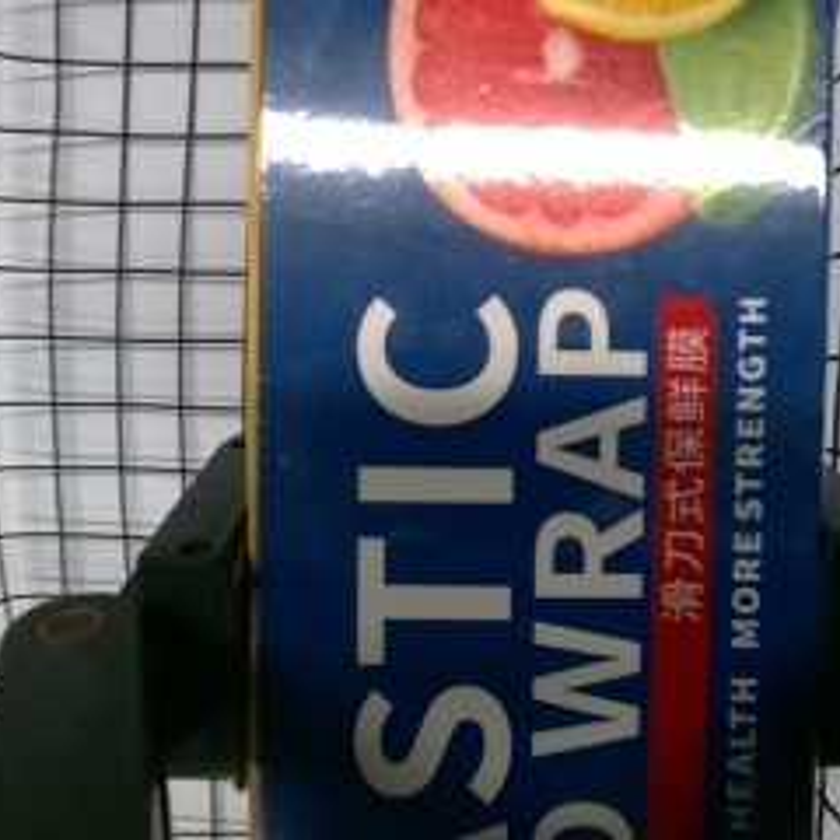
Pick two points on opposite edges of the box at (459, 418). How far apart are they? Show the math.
Real size ≈ 4.5 cm
Opposite edges: (252, 416), (819, 422)
Size in the image = √((819 - 252)² + (422 - 416)²) = 567 px
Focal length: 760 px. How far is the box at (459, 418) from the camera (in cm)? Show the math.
Depth = focal length × real size / size in the image = 760 × 4.5 / 567 = 6.0 cm
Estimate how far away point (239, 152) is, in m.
0.15
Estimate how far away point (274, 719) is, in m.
0.06
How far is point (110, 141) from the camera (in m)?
0.15
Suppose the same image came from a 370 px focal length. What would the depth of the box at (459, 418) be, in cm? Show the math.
Depth = focal length × real size / size in the image = 370 × 4.5 / 567 = 2.9 cm
